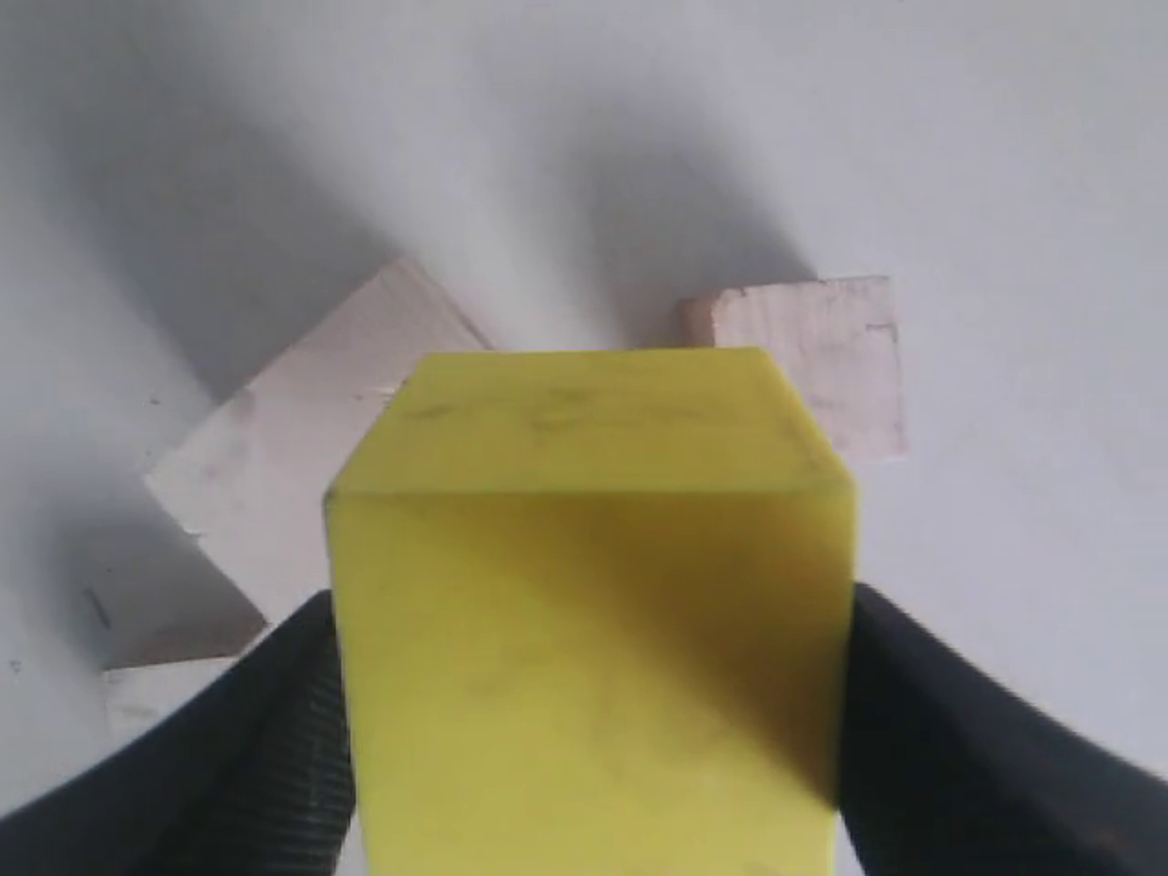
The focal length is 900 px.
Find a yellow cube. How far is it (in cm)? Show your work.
Position in the image: (594, 548)
Edges: (338, 612), (849, 612)
Size in the image = 849 - 338 = 511 px
Actual size ~ 5.3 cm
Distance = focal length * actual size / size in the image = 900 * 5.3 / 511 = 9.3 cm
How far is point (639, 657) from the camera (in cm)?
9.4
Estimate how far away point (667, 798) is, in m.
0.071
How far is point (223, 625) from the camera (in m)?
0.291
